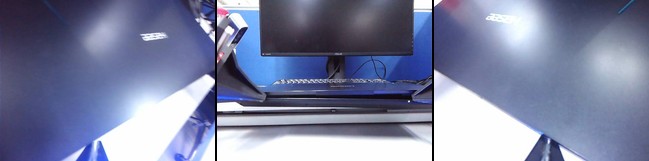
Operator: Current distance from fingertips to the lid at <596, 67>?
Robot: 0.046 m
